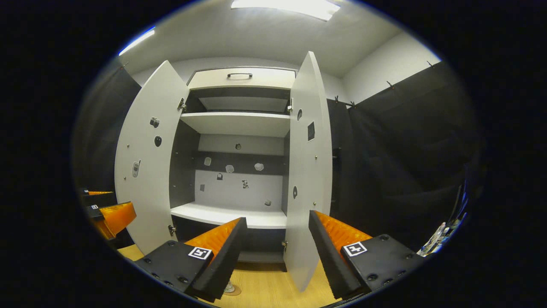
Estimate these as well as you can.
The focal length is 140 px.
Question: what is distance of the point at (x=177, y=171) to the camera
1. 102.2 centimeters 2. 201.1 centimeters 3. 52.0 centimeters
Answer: 3.

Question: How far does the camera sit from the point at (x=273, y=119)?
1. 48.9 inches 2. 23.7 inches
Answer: 2.

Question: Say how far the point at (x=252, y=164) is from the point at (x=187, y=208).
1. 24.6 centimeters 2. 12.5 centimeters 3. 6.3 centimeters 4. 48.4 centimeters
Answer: 4.

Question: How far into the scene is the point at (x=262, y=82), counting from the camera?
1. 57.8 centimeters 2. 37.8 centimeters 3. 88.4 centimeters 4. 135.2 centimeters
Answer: 1.

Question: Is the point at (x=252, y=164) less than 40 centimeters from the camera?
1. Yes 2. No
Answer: 2.

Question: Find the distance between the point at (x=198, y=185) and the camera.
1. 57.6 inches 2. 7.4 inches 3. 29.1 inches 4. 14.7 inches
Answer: 3.

